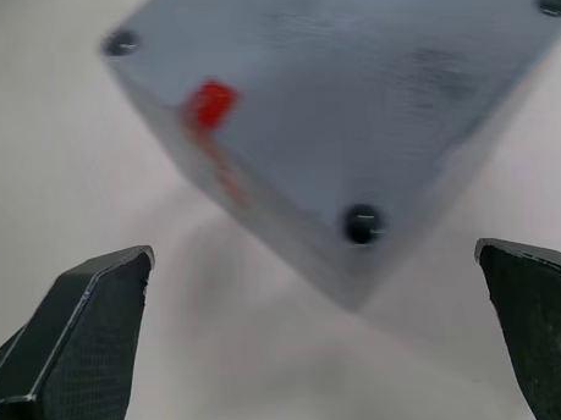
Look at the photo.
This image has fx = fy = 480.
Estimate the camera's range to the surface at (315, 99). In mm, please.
Roughly 97mm from the viewpoint.
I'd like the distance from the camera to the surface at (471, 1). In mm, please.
Roughly 101mm.
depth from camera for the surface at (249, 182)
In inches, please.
It's 4.1in away.
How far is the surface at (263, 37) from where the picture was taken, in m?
Approximately 0.104m.
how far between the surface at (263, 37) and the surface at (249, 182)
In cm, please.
They're about 3.1cm apart.
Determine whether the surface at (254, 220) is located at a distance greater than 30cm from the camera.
No
